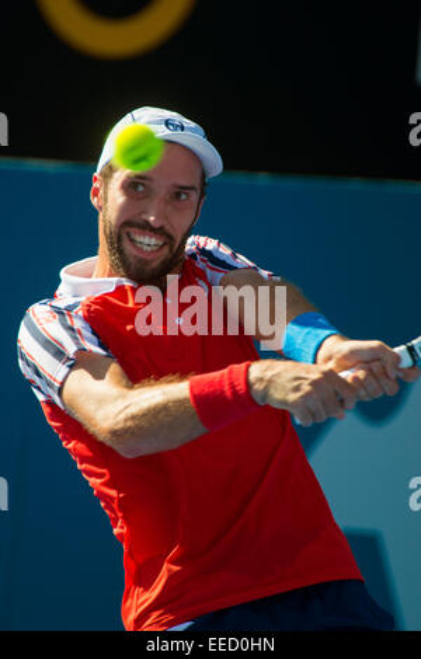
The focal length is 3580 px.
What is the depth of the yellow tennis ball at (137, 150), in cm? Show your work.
Opposite edges: (113, 147), (163, 147)
Real size ≈ 6.6 cm
Apparent size = 163 − 113 = 50 px
Distance = focal length × real size ÷ apparent size = 3580 × 6.6 ÷ 50 = 472.6 cm
